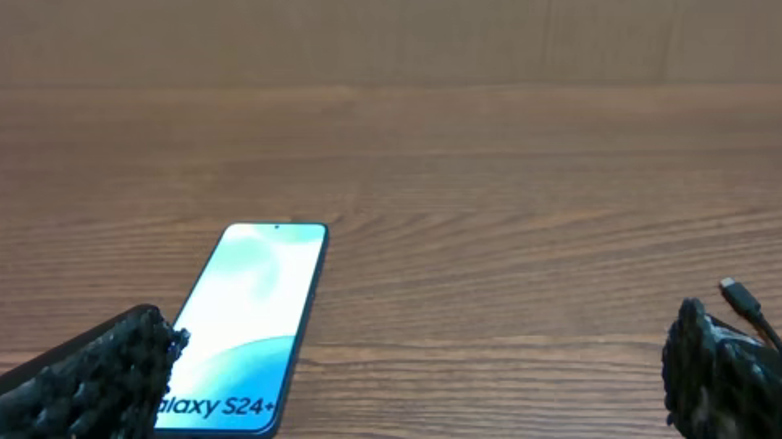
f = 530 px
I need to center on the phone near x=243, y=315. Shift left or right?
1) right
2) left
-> 2
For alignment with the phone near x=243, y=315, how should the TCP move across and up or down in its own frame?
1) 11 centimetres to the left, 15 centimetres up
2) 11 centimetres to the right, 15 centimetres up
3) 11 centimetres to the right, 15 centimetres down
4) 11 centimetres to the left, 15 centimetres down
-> 4
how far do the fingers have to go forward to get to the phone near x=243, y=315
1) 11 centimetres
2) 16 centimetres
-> 2
